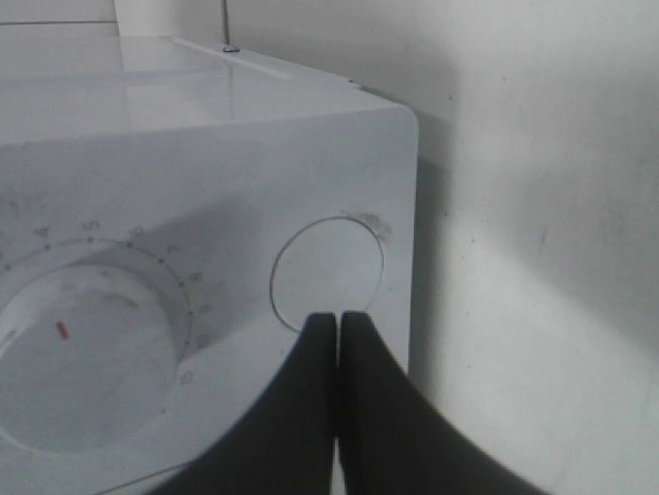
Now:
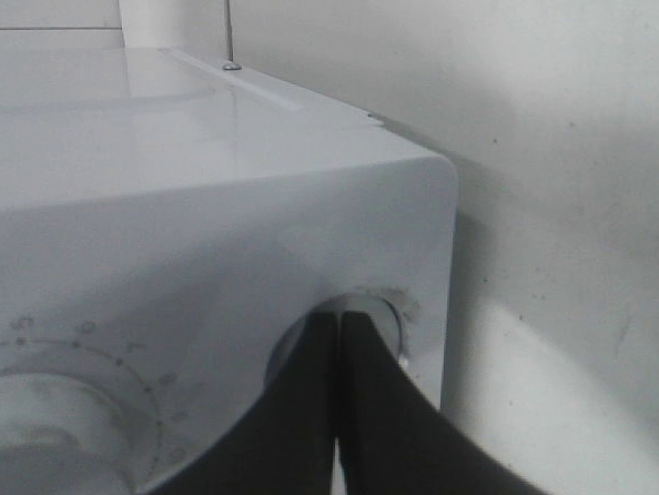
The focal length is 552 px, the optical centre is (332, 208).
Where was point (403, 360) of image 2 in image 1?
[378, 273]
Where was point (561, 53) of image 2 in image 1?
[495, 24]
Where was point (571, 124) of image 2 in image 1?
[504, 79]
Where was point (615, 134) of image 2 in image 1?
[533, 84]
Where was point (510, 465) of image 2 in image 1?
[468, 362]
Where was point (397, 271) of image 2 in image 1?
[372, 199]
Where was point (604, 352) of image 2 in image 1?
[530, 254]
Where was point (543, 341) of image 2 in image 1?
[488, 254]
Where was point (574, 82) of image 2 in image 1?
[504, 46]
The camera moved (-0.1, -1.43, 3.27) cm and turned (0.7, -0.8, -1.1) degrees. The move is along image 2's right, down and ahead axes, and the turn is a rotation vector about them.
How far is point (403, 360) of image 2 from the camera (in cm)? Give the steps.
Same point in image 1: (378, 273)
Lens distortion: small
Corrected for the turn = (378, 273) rotated by (-0.7, 0.8, 1.1) degrees = (385, 281)
Parallax in y = 281 - 360 = -79 px
Pixels from centre = 281 - 208 = 73 px
Depth = (focal length * move down - pixels from centre * move ahead) / parallax = (552 * (-1.43) - 73 * 3.27) / (-79) = (-789.36 - 238.71) / (-79) = -1028.07 / (-79) = 13.0 cm
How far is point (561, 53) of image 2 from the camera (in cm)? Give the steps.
Same point in image 1: (495, 24)
Lens distortion: small
Corrected for the turn = (495, 24) rotated by (-0.7, 0.8, 1.1) degrees = (506, 34)
Parallax in x = 506 - 561 = -55 px
Pixels from centre = 506 - 332 = 174 px
Depth = (focal length * move right - pixels from centre * move ahead) / parallax = (552 * (-0.1) - 174 * 3.27) / (-55) = (-55.2 - 568.98) / (-55) = -624.18 / (-55) = 11.3 cm
